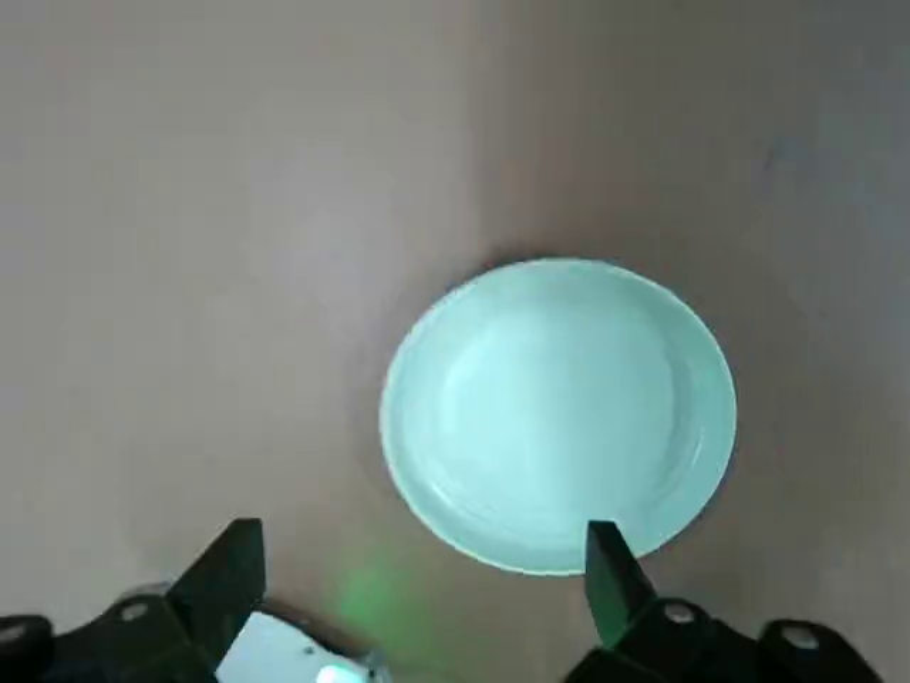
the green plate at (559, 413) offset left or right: 6 centimetres right.
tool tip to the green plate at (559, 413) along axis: 17 centimetres.
